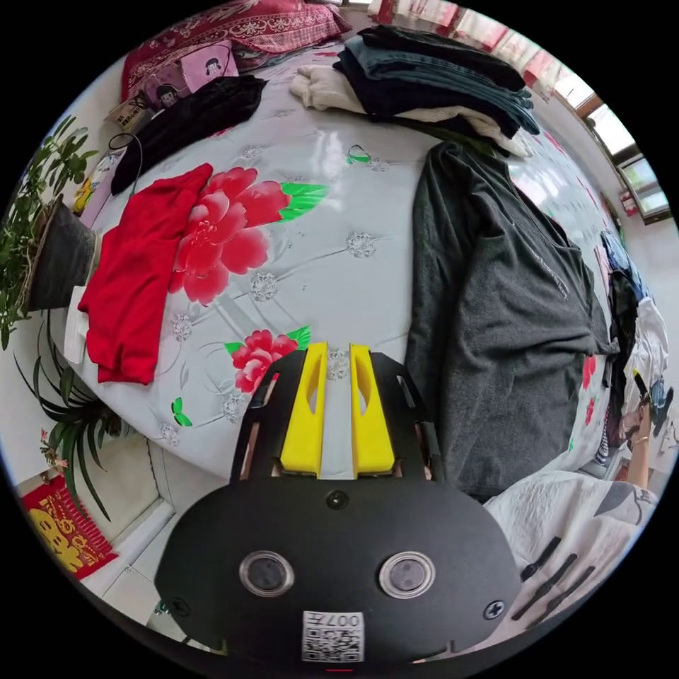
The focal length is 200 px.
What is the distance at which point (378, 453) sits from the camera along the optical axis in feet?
0.21

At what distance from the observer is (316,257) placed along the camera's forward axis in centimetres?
22.4

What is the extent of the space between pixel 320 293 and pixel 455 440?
26.0cm

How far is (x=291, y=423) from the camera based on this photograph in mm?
74

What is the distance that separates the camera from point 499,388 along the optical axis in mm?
235

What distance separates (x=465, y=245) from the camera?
0.24 meters

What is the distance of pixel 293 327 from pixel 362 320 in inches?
3.13

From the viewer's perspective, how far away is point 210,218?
0.700ft

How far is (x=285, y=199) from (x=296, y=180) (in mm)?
38

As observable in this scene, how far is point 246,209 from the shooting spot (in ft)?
0.71

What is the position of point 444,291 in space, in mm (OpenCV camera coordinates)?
(132, -70, 233)

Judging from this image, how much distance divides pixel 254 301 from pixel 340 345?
0.12m

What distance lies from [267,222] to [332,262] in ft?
0.34

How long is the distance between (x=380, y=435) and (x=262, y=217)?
0.912 feet

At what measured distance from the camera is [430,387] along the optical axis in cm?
23.1

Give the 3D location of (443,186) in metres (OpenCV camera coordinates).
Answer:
(0.164, -0.258, 0.235)

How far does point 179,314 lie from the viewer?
21.4 cm

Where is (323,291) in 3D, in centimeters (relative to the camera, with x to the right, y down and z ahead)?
(-2.2, -6.3, 22.5)
